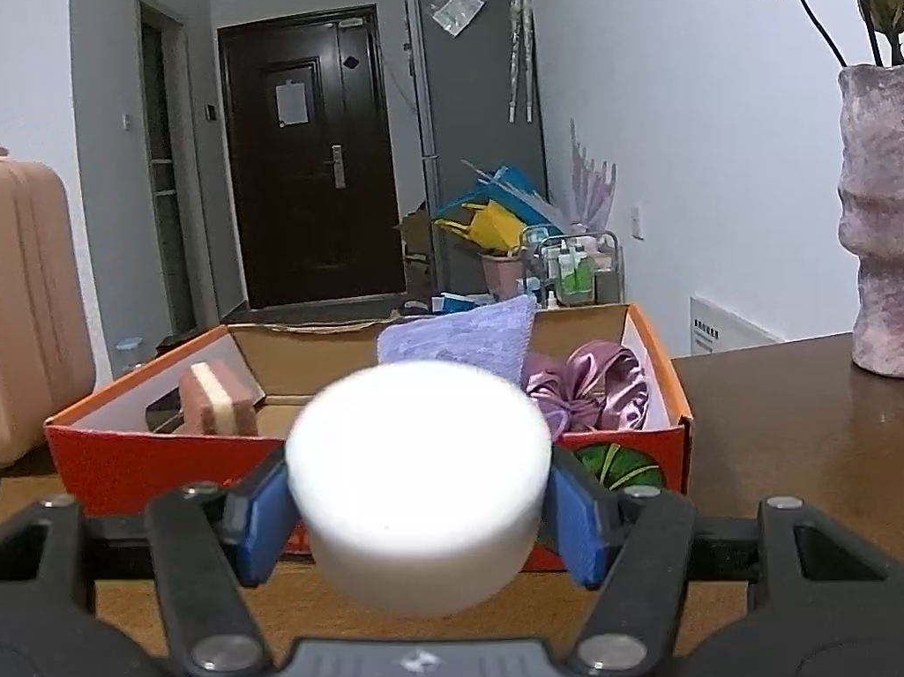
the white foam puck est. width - 2.0 in
